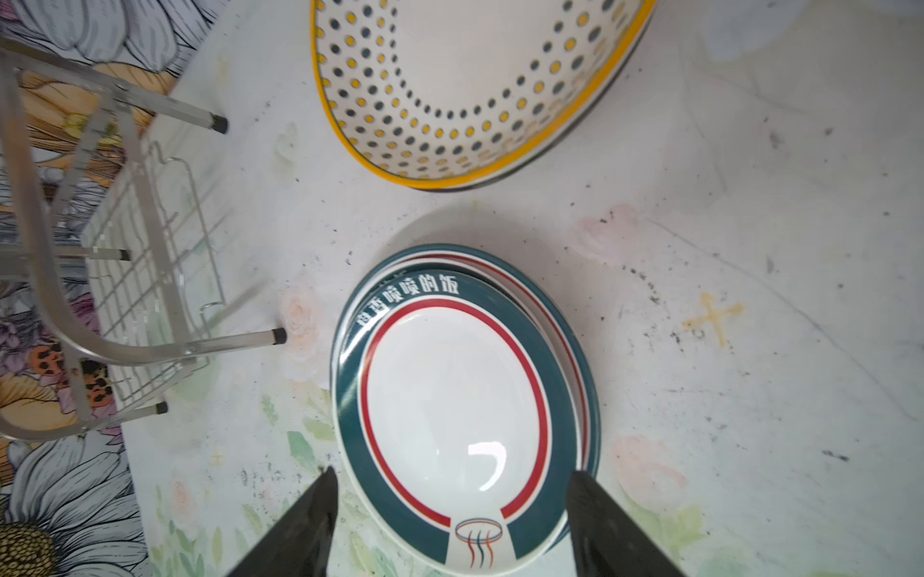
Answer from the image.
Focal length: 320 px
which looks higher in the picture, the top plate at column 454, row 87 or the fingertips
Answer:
The top plate at column 454, row 87
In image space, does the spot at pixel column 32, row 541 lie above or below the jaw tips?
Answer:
Below
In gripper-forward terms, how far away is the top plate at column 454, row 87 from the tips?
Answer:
166 mm
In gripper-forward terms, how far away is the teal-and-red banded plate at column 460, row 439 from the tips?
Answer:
102 mm
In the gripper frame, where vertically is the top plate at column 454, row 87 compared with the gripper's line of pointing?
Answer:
Up: 110 mm
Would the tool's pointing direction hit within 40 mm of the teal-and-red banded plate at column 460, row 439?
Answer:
No
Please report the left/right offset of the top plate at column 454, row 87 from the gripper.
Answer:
Right: 3 mm
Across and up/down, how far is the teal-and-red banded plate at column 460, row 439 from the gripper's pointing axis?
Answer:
Right: 7 mm / down: 94 mm
